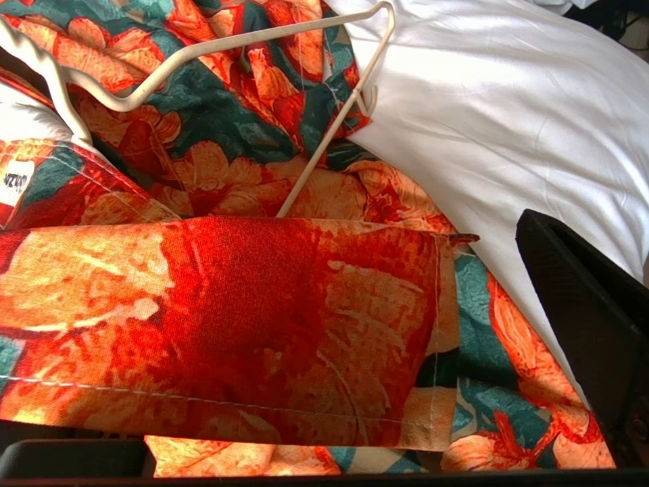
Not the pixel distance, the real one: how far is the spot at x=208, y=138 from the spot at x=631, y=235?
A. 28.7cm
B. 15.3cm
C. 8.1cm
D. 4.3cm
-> A
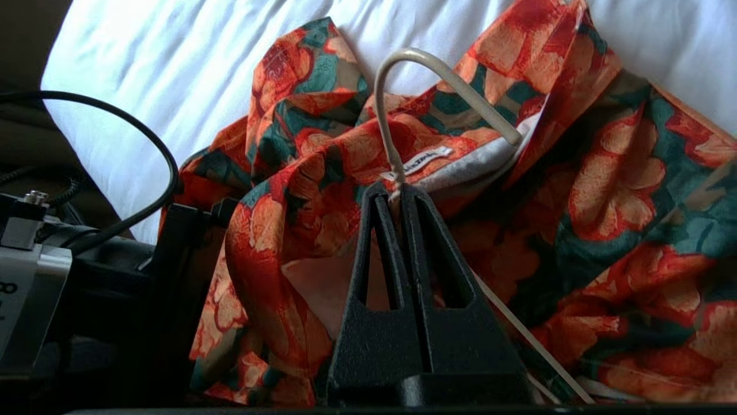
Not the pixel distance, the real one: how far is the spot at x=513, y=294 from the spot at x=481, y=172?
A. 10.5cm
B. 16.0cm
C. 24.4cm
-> A
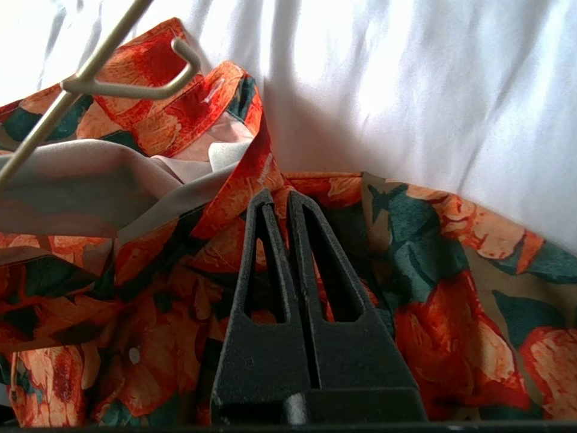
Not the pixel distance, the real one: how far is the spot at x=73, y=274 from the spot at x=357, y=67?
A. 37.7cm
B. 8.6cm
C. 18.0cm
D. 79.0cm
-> C
